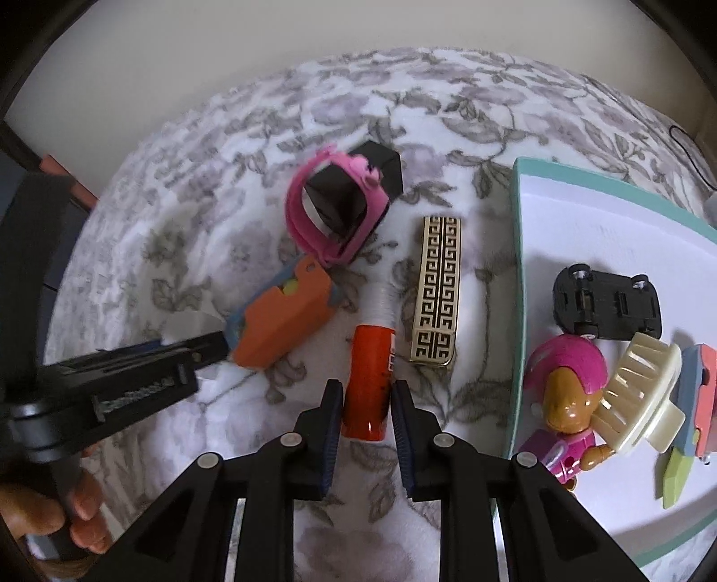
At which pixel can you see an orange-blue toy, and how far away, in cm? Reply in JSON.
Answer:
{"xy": [287, 320], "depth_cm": 13.7}

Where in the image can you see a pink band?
(334, 215)

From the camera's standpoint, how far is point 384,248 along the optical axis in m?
0.160

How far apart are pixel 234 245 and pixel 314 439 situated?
0.171m

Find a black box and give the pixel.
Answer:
(381, 168)

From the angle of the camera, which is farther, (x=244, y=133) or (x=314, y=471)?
(x=244, y=133)

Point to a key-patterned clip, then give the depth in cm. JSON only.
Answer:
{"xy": [437, 302], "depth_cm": 12.8}

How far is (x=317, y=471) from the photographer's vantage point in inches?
2.67

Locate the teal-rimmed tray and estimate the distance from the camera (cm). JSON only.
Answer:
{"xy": [524, 287], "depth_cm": 10.2}

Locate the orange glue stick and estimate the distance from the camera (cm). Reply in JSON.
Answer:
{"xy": [370, 385], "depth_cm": 11.1}

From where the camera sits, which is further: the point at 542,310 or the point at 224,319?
the point at 224,319

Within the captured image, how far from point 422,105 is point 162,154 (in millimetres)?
452

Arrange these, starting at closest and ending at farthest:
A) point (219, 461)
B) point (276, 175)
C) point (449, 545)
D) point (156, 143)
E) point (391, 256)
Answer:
point (449, 545)
point (219, 461)
point (391, 256)
point (276, 175)
point (156, 143)

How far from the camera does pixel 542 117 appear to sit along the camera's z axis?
0.160m

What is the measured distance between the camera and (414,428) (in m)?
0.083

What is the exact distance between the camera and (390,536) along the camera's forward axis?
0.110m

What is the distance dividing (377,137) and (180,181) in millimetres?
255

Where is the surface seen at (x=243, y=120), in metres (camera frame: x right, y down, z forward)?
(-0.158, -0.258, 0.271)

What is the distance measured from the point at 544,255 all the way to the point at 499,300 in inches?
1.62

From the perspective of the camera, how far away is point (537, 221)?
0.451ft

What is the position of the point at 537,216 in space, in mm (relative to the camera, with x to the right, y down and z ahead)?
(108, -61, 138)

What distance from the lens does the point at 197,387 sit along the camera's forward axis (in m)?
0.097

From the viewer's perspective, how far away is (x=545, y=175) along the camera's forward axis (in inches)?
4.92
